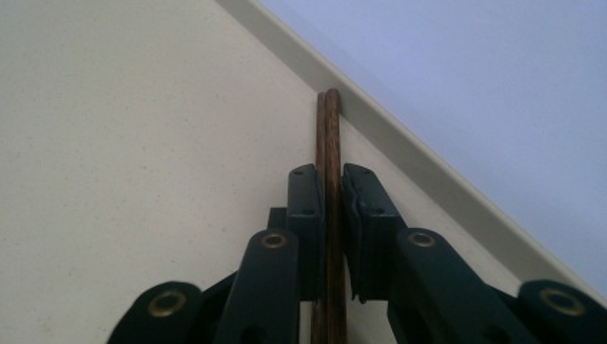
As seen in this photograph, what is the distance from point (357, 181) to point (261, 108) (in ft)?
0.196

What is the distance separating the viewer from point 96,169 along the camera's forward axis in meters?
0.121

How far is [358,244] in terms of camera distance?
7.5 cm

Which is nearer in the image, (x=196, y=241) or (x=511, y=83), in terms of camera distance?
(x=196, y=241)

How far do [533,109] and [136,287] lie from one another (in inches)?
6.66

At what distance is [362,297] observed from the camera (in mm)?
78

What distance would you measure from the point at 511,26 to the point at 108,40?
7.54 inches

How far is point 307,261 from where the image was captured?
0.247ft

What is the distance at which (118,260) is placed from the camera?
4.25 inches

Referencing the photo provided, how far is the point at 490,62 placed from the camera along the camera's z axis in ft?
0.460

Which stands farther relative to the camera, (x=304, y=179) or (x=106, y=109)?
(x=106, y=109)

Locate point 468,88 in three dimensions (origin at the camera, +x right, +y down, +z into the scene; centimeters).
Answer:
(7.2, -3.6, 13.5)

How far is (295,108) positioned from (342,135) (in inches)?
0.90

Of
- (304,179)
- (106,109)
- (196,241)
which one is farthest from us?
(106,109)

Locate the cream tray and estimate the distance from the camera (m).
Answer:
[108,108], 0.131 m

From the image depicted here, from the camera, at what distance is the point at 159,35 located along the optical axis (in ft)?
0.476

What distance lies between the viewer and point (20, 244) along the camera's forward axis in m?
0.111

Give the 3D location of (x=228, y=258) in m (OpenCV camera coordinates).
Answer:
(-0.026, 0.030, 0.108)
